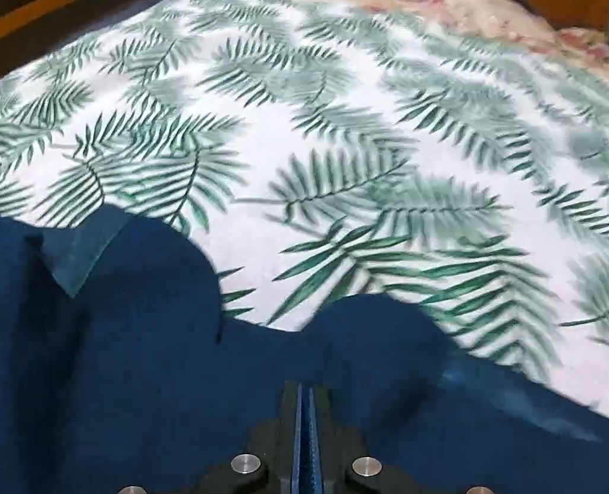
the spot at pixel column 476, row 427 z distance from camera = 12 cm.
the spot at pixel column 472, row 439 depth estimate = 12 cm.
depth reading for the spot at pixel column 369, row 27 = 50 cm.
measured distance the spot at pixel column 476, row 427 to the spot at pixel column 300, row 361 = 8 cm.
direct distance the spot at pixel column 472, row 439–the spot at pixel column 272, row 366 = 9 cm.
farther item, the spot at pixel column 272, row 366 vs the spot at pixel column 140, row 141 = The spot at pixel column 140, row 141.
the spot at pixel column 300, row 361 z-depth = 14 cm.
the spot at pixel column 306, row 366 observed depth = 14 cm.
